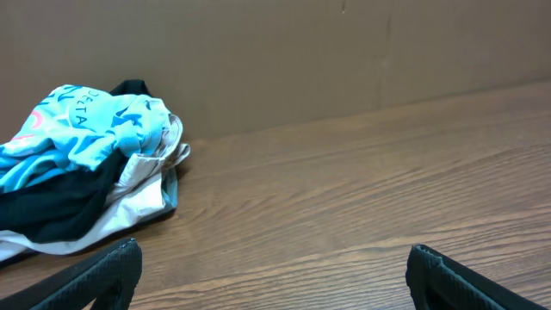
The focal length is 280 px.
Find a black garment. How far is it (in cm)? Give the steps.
Location: (52, 210)
Edge pixels: (56, 175), (80, 236)
Span in pixels = sqrt((80 - 56)^2 + (236 - 175)^2) = 66 px
Actual span: about 7.6 cm
Depth = focal length * actual span / span in pixels = 280 * 7.6 / 66 = 32.2 cm
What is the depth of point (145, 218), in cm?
36.6
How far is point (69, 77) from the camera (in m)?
0.50
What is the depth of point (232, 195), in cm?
42.1
